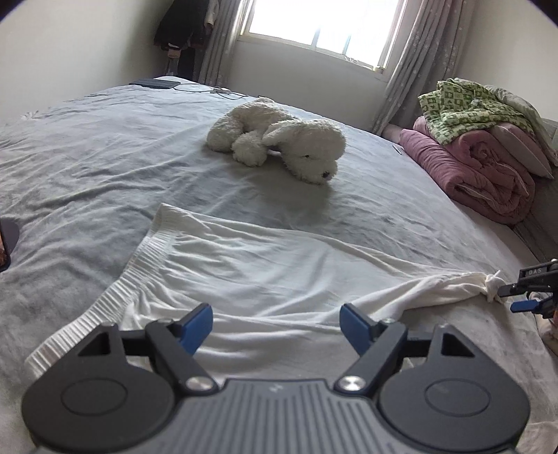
> Nearer to camera: pixel (238, 332), or pixel (469, 321)?
Pixel (238, 332)
> Nearer to camera: pixel (340, 233), or pixel (456, 208)?
Pixel (340, 233)
> Nearer to camera: pixel (102, 98), or pixel (284, 212)?
Pixel (284, 212)
> What distance separates pixel (228, 85) from the camera? In centimetres, please.
208.2 cm
> how far pixel (102, 98) from pixel (238, 332)
In centimetres, please.
104.7 cm
> Say how far pixel (340, 233) is from pixel (469, 321). In centimetres, please.
22.8 cm
